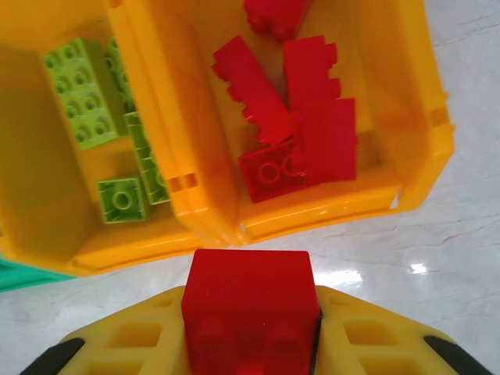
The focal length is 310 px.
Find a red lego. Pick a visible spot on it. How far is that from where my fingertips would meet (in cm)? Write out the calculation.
Where the fingertips would meet: pixel (251, 304), depth ≈ 9.3 cm
Red lego: pixel (251, 306), depth ≈ 7.0 cm
Ahead = object depth - fingertip depth = 7.0 - 9.3 = -2.3 cm
Right of the fingertips ≈ 0.0 cm
Down from the fingertips ≈ -0.8 cm
Straight-line distance = √(ahead² + right² + down²) = √((-2.3)² + 0.0² + (-0.8)²) = 2.4 cm
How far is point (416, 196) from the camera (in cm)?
16.8
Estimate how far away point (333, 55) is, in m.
0.141
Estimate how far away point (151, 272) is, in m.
0.258
